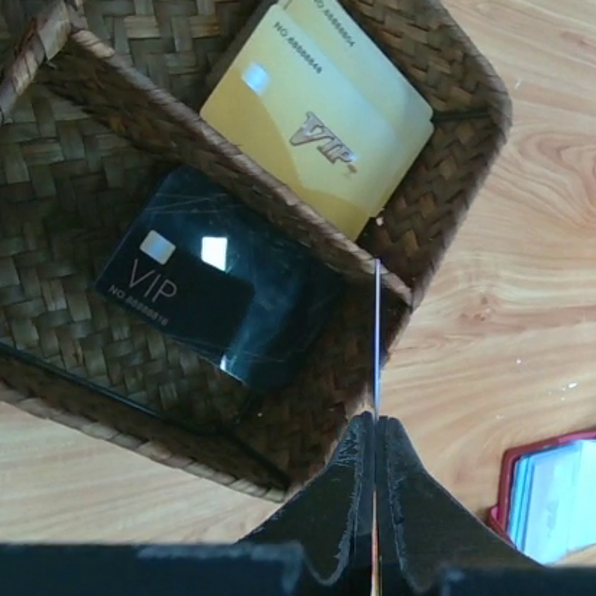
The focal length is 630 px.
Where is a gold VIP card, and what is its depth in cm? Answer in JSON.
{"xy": [287, 107], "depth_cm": 24.6}
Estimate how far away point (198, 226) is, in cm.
23.9
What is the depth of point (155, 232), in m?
0.231
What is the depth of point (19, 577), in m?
0.032
